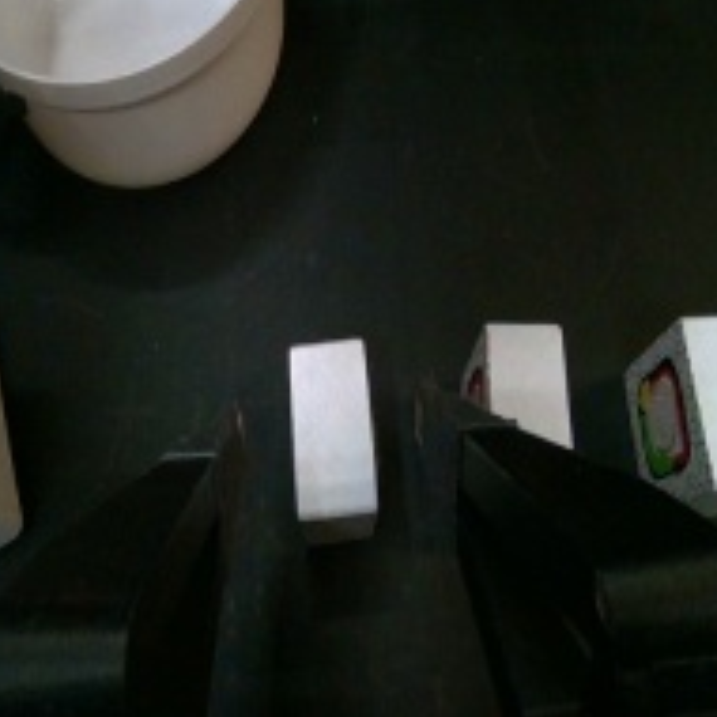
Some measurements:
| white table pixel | no white table in view |
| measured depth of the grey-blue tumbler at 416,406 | not found |
| measured depth of point 428,66 | 21.9 centimetres |
| viewer distance to the table at 477,186 | 20.7 centimetres |
